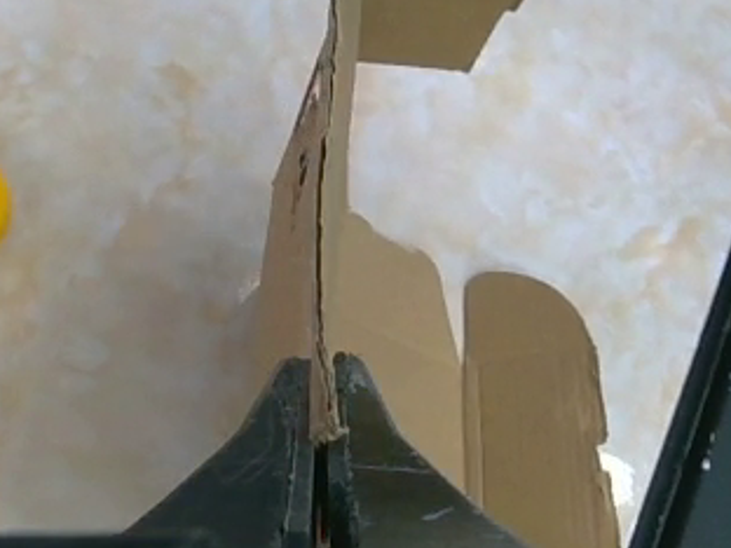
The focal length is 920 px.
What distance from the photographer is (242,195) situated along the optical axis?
0.411 metres

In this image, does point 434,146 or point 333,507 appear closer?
point 333,507

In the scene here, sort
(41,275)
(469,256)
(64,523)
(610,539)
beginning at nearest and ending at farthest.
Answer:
(64,523) < (41,275) < (610,539) < (469,256)

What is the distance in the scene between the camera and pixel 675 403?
1.424 feet

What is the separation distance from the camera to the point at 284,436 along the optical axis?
10.7cm

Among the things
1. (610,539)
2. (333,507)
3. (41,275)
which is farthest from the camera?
(610,539)

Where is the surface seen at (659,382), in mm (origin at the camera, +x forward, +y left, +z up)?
(435, -137, -51)

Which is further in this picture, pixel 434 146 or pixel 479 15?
pixel 434 146

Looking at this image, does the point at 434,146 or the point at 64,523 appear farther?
the point at 434,146

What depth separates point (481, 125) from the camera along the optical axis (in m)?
0.454

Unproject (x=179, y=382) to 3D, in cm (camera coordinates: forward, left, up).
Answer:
(37.8, 7.8, -4.5)

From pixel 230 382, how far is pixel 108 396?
1.98 inches

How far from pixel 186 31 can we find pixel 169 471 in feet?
0.671

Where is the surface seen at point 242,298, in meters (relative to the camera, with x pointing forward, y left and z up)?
(0.396, 0.054, -0.011)

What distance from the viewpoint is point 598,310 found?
439 millimetres

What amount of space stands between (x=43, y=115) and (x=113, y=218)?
0.057 meters

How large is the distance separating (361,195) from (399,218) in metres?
0.021

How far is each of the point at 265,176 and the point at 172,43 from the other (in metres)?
0.079

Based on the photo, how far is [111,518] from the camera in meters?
0.355

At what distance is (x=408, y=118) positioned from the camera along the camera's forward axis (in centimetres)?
44.4

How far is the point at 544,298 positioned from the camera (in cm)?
43.2

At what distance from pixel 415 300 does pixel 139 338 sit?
123 millimetres

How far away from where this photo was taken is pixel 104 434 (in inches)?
14.33
